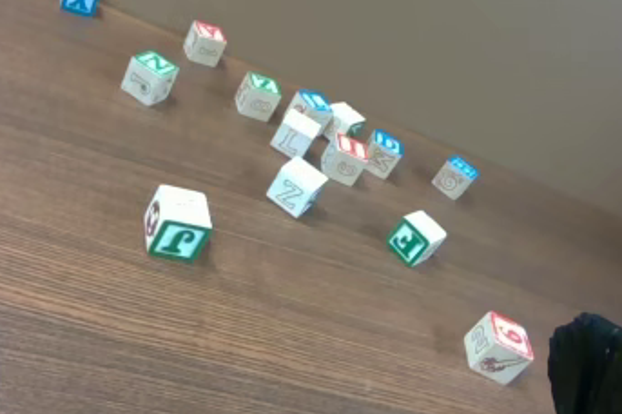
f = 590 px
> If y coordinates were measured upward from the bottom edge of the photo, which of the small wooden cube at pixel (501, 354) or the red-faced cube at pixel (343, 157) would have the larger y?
The red-faced cube.
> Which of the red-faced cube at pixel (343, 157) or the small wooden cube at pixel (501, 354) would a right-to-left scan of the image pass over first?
The small wooden cube.
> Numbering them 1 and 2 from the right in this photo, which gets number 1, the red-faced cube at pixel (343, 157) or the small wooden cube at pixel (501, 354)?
The small wooden cube.
